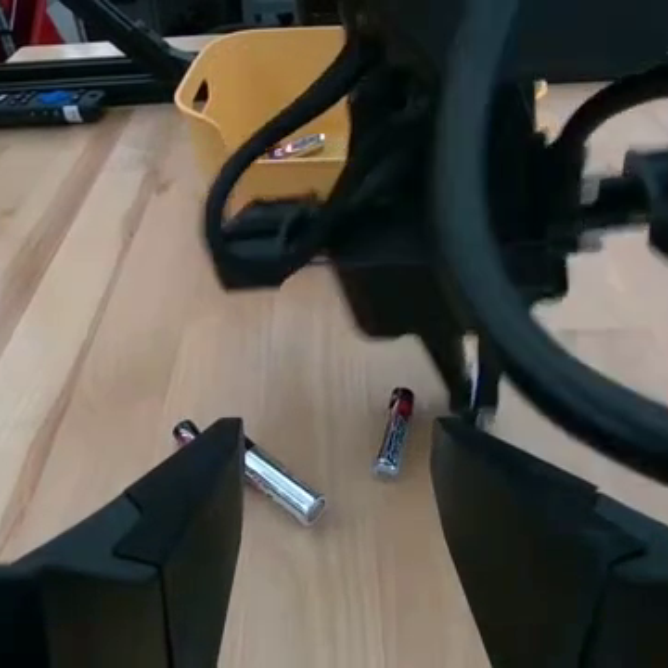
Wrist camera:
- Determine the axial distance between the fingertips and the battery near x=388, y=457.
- Close to 11.0 centimetres.
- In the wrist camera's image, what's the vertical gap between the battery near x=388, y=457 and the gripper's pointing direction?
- That's 7.2 centimetres down, gripper frame.
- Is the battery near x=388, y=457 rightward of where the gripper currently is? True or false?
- true
